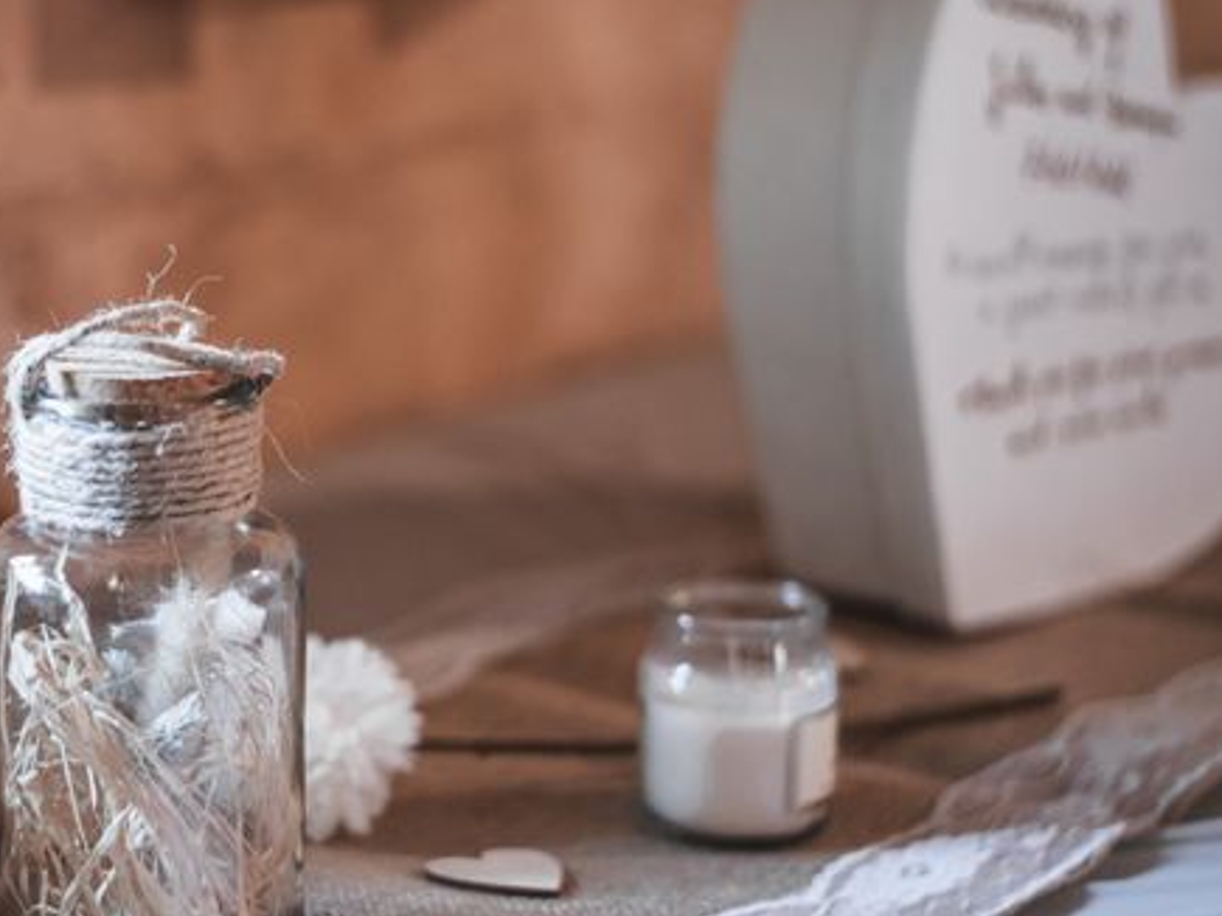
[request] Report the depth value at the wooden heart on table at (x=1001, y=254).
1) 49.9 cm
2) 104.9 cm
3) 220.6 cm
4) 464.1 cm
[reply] 2)
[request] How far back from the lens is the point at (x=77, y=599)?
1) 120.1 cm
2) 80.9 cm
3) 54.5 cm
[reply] 2)
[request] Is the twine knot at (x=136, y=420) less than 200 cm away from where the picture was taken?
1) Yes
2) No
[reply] 1)
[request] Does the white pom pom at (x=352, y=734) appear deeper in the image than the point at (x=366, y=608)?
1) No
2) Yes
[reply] 1)
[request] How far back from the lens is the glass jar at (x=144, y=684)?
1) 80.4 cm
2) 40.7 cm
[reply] 1)
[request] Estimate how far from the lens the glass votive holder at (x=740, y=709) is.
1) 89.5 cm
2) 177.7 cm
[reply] 1)
